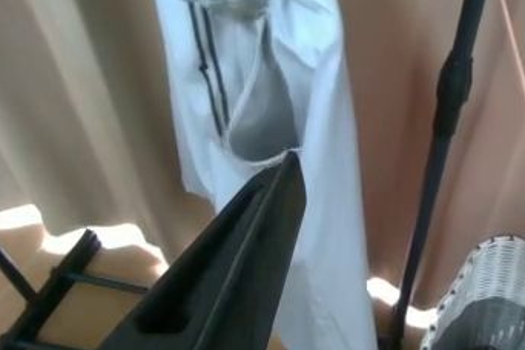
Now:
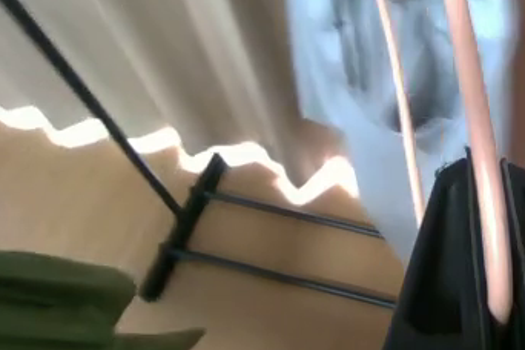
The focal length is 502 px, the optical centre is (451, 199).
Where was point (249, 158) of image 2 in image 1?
[126, 241]
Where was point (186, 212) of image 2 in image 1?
[42, 296]
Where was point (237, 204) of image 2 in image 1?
[108, 287]
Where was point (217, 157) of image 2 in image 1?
[88, 236]
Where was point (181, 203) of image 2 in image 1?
[37, 286]
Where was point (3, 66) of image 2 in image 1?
out of view
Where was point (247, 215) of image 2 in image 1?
[118, 300]
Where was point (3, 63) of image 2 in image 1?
out of view
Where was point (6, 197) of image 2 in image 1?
out of view
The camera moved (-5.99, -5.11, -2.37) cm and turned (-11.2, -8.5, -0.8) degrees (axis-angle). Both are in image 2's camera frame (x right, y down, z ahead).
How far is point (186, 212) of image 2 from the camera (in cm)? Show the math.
In image 1: (42, 296)
Lens distortion: too large to triangulate
Estimated depth ≈ 117.0 cm
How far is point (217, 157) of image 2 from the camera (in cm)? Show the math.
In image 1: (88, 236)
Lens distortion: too large to triangulate
Estimated depth ≈ 124.7 cm
